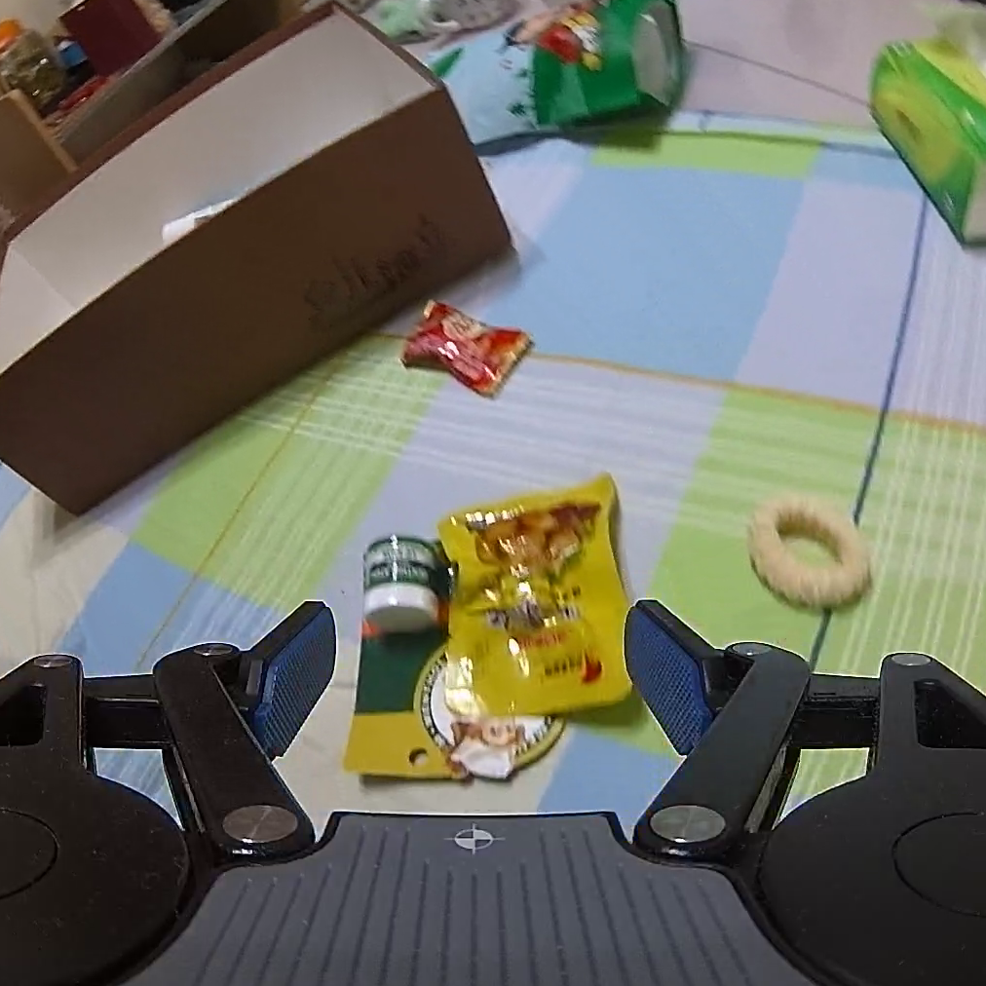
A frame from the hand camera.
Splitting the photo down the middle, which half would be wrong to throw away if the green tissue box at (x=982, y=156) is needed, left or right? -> Right
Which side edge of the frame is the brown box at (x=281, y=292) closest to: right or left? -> Left
